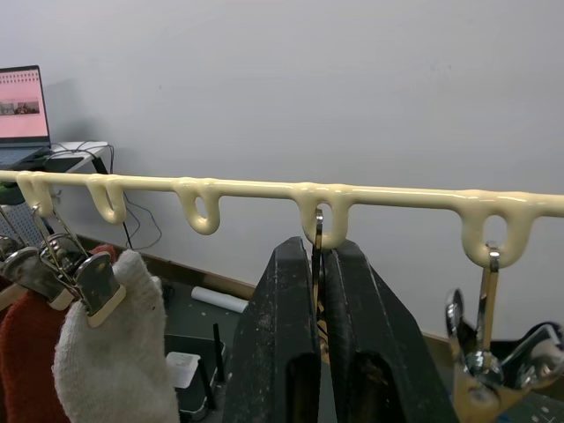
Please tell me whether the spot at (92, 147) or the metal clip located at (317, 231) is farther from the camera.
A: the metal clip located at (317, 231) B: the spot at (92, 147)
B
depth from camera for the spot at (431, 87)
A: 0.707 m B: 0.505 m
A
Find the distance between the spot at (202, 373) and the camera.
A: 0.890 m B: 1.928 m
A
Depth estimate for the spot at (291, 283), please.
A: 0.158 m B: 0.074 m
B
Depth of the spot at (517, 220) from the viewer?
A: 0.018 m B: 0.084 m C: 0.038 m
B
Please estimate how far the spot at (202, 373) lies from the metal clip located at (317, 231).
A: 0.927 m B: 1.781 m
A
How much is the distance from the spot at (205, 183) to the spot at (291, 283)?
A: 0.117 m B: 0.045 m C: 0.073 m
B
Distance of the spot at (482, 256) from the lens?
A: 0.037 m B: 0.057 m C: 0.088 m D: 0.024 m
C
